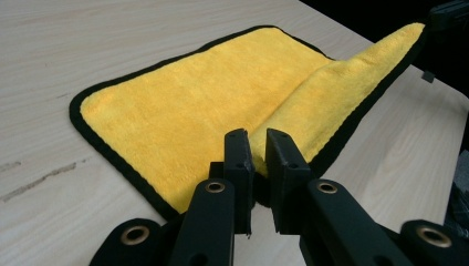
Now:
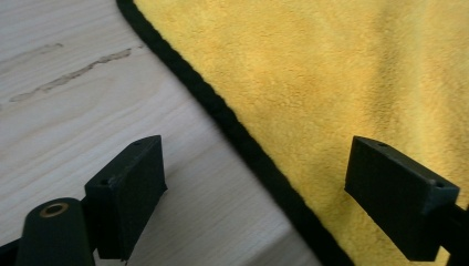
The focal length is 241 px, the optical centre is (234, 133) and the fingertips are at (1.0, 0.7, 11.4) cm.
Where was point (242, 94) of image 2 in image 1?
[158, 175]
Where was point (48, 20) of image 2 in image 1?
[9, 144]
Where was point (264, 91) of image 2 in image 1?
[172, 172]
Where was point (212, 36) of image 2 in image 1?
[139, 138]
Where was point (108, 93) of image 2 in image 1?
[58, 196]
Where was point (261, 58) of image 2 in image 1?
[171, 150]
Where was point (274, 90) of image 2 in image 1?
[179, 170]
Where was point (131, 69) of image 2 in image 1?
[75, 178]
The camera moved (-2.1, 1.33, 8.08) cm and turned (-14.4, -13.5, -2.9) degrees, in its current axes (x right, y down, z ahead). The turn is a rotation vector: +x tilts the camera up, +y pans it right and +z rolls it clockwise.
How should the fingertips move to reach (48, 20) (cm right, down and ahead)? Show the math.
Match in image 1: (9, 144)
Lens distortion: small
Without the rotation = (9, 144) rotated by (14.4, 13.5, 2.9) degrees = (95, 77)
Parallax in y = 77 - 20 = 57 px
Pixels from centre = 77 - 133 = -56 px
Depth = (focal length · move down - pixels from centre · move ahead) / parallax = (241 · 1.33 - (-56) · 8.08) / 57 = (320.53 - (-452.48)) / 57 = 773.01 / 57 = 13.6 cm
Right of the camera = (x - centre x) · depth / focal length = (48 - 234) · 13.6 / 241 = -10.5 cm
Down from the camera = (y - centre y) · depth / focal length = (20 - 133) · 13.6 / 241 = -6.4 cm
Offset = (right, down, depth) - fingertips = (-10.5, -6.4, 13.6) - (1.0, 0.7, 11.4) = (-11.5, -7.1, 2.2) cm
If I closed now, would that point be between the fingertips? no
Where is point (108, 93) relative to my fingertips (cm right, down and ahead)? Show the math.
Match in image 1: (58, 196)
Lens distortion: small
Without the rotation = (58, 196) rotated by (14.4, 13.5, 2.9) degrees = (136, 124)
Parallax in y = 124 - 93 = 31 px
Pixels from centre = 124 - 133 = -9 px
Depth = (focal length · move down - pixels from centre · move ahead) / parallax = (241 · 1.33 - (-9) · 8.08) / 31 = (320.53 - (-72.72)) / 31 = 393.25 / 31 = 12.7 cm
Right of the camera = (x - centre x) · depth / focal length = (108 - 234) · 12.7 / 241 = -6.6 cm
Down from the camera = (y - centre y) · depth / focal length = (93 - 133) · 12.7 / 241 = -2.1 cm
Offset = (right, down, depth) - fingertips = (-6.6, -2.1, 12.7) - (1.0, 0.7, 11.4) = (-7.6, -2.8, 1.3) cm
If I closed now, would that point be between the fingertips? no
